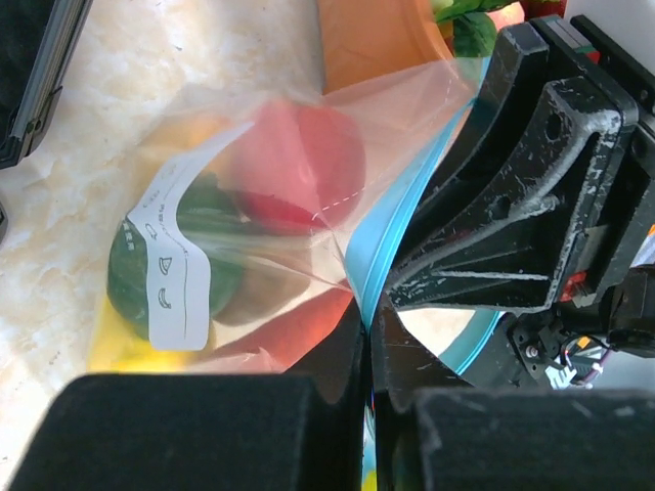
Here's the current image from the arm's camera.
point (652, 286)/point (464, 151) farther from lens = Point (652, 286).
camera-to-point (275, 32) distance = 0.38 m.
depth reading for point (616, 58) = 0.12 m.
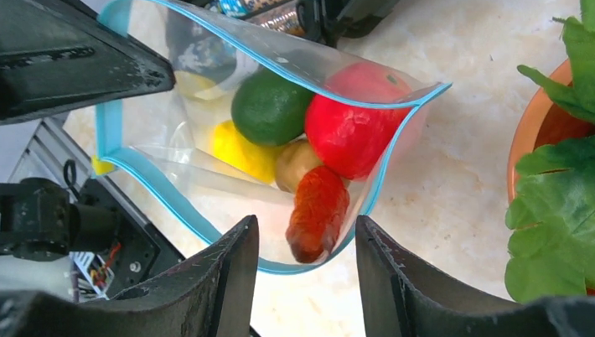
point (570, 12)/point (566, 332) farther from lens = Point (570, 12).
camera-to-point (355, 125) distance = 0.22 m.
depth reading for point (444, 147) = 0.33 m.
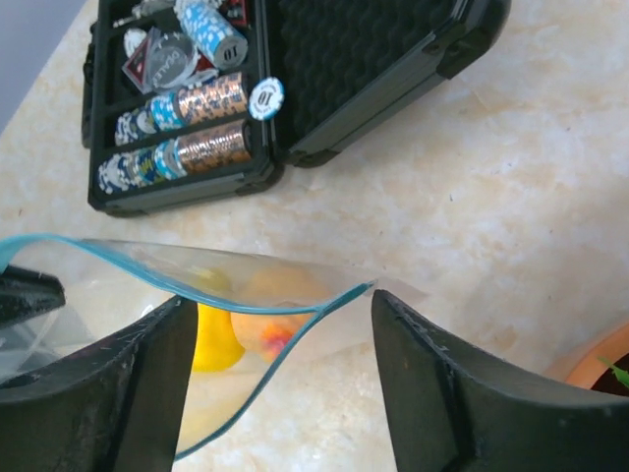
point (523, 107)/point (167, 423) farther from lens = Point (523, 107).
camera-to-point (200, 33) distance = 0.41 m.
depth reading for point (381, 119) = 0.31 m.
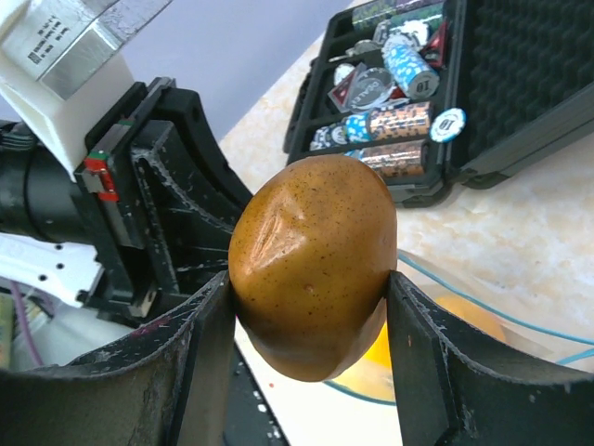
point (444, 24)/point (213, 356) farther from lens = Point (444, 24).
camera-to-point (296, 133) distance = 0.55 m.
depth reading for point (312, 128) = 0.54 m.
